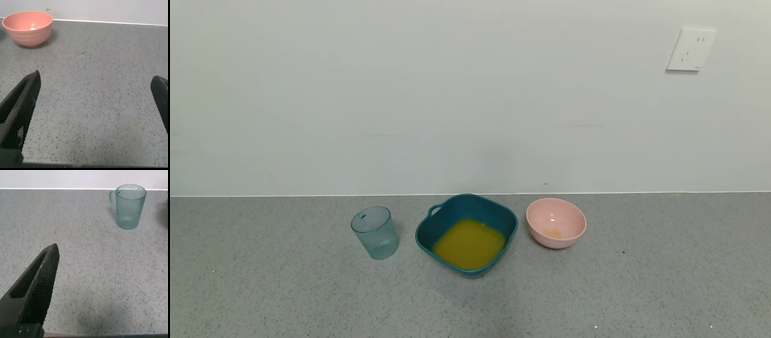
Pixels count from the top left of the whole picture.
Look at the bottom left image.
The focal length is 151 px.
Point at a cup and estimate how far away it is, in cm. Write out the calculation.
Pixel: (130, 206)
Opposite edges: (119, 226), (130, 184)
Size in pixels = √((130 − 119)² + (226 − 184)²) = 43 px
Actual size ≈ 12.5 cm
Depth = focal length × actual size / size in pixels = 151 × 12.5 / 43 = 43.9 cm
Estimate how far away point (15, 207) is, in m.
0.57
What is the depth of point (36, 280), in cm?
8.3
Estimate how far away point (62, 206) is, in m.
0.56
